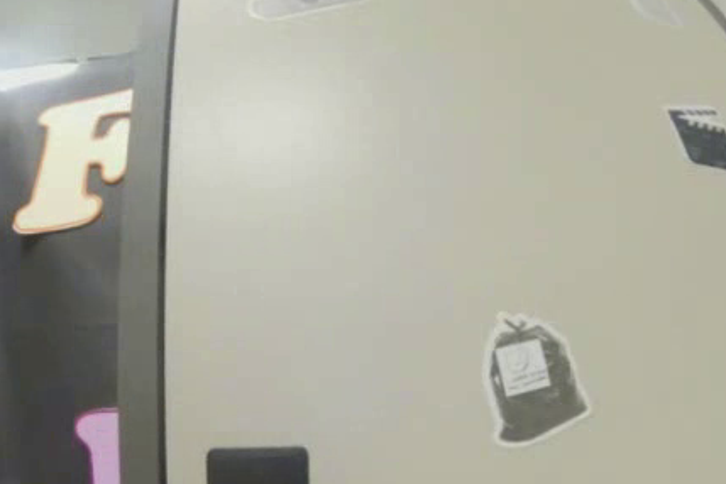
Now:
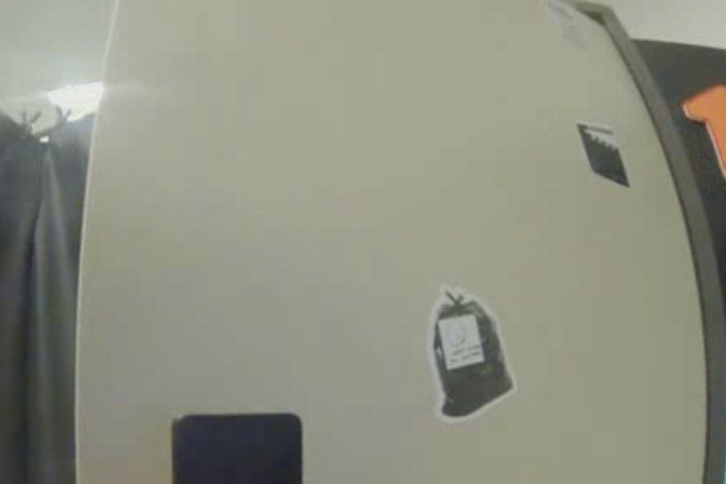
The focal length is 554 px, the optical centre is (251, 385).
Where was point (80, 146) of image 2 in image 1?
[5, 121]
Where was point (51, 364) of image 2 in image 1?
out of view
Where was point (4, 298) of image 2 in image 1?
out of view
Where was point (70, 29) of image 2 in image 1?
[4, 8]
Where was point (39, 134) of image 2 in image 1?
out of view
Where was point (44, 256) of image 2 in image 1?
out of view
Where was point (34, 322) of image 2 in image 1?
out of view
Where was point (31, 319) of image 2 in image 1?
out of view
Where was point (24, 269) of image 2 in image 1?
out of view
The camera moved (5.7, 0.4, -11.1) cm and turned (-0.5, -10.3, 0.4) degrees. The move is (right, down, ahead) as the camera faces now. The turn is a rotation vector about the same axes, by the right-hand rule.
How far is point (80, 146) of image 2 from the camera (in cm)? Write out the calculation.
Match in image 1: (5, 121)
Lens distortion: too large to triangulate
Depth by eye: about 104.4 cm
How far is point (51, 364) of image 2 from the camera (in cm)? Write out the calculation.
Match in image 1: out of view, so can't triangulate
Depth by eye: about 99.8 cm
